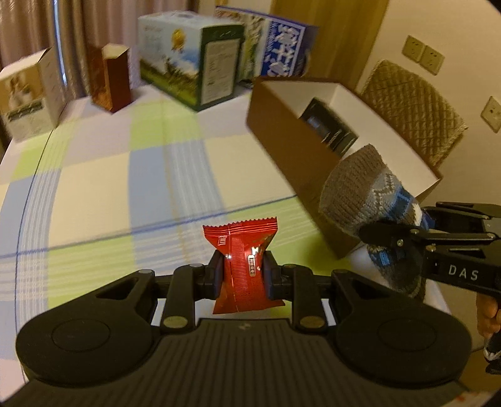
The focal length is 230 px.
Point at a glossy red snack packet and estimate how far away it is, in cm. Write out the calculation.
Pixel: (243, 266)
Opposite edges: (239, 221), (250, 311)
Size in pixels = √((250 - 239)² + (311 - 221)²) = 91 px
Physical size ≈ 5.9 cm
Depth = focal length × physical size / size in pixels = 230 × 5.9 / 91 = 14.9 cm
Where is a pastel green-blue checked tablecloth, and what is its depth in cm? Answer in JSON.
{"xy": [103, 188], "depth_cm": 34.0}
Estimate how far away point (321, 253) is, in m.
0.33
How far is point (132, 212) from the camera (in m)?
0.33
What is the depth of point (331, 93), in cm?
51.8
